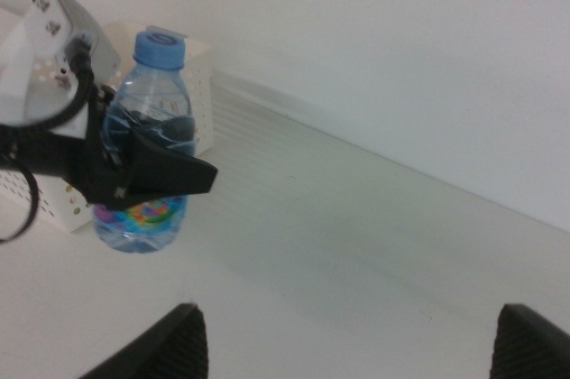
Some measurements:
Query: Along the gripper's pointing direction, would the bottle at <150, 107> lie beyond a 9 centimeters advance? Answer in JSON.
Result: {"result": true}
Query: Along the gripper's pointing direction, would the blue cap at <158, 45> lie beyond a 50 centimeters advance? Answer in JSON.
Result: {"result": false}
Query: Alignment to the bottle at <150, 107>, two components please: lateral and vertical. Give it in centimeters. Answer in JSON. Count right and down as positive.
Result: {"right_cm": -12.2, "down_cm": -1.4}
Query: To line the hand up with the blue cap at <158, 45>, how far left or right, and how far up or down, in centimeters? Answer in JSON. Use signs: + is right and down.
Result: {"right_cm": -11.5, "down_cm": -5.2}
